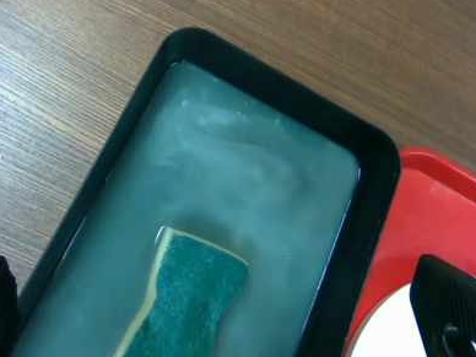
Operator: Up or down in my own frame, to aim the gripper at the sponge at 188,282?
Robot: down
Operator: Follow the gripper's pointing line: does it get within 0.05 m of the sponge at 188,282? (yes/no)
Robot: No
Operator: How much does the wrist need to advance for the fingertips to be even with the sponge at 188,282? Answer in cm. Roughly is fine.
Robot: 11
